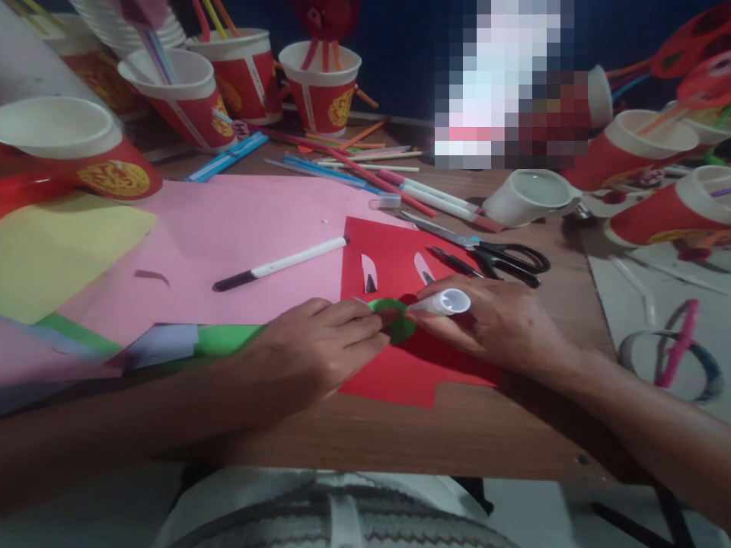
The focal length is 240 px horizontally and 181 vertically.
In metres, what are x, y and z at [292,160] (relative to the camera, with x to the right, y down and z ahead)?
(-0.085, -0.176, 0.276)

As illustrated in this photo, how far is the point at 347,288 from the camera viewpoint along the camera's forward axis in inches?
8.76

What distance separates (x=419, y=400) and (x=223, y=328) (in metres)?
0.176

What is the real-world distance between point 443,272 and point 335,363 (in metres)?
0.155

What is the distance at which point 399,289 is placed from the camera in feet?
0.747

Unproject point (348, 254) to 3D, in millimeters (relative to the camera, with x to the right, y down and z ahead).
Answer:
(-17, -26, 237)

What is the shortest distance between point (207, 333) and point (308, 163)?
0.851 ft

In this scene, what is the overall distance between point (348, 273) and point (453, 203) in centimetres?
16.0

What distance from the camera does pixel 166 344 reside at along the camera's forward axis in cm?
18.2

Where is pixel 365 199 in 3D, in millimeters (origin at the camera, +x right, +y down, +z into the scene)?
(0, -112, 268)

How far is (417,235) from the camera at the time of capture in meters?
0.255

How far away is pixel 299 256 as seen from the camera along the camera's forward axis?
220 mm

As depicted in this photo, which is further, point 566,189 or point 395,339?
point 566,189

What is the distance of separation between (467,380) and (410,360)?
50mm

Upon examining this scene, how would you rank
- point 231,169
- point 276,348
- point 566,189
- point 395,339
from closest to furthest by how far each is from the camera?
point 276,348 → point 395,339 → point 566,189 → point 231,169

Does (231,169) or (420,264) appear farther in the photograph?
(231,169)

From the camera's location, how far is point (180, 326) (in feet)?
0.622

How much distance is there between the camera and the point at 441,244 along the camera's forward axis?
0.253m

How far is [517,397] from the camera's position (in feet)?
0.689

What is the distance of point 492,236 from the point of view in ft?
0.874

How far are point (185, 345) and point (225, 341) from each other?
0.028m

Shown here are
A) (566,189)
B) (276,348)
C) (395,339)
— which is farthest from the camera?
(566,189)
